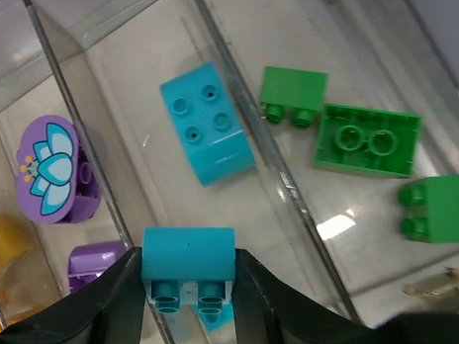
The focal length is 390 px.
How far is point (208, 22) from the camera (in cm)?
18.1
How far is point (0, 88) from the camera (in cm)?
26.7
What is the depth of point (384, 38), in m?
0.219
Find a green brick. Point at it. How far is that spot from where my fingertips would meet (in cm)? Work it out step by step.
Where the fingertips would meet: at (187, 256), depth ≈ 14.9 cm
Green brick: at (438, 204), depth ≈ 18.1 cm
Forward = object depth − fingertip depth = 18.1 − 14.9 = 3.2 cm
Right of the fingertips ≈ 11.8 cm
Down from the fingertips ≈ -2.0 cm
Straight-line distance = √(forward² + right² + down²) = √(3.2² + 11.8² + (-2.0)²) = 12.4 cm
